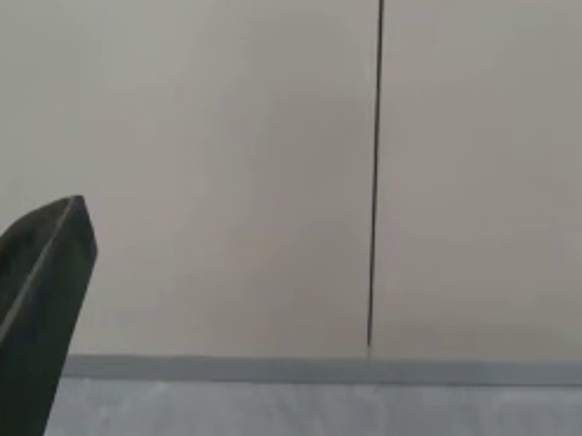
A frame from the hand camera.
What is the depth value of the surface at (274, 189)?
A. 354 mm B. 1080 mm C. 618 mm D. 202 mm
C
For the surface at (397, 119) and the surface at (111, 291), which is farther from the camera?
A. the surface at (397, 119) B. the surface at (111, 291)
B
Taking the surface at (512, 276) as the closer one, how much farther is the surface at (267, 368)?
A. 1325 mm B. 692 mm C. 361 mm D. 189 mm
D
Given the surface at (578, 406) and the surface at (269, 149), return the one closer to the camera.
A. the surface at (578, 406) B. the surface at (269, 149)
B
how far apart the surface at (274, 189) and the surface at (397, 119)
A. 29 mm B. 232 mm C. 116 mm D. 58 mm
C
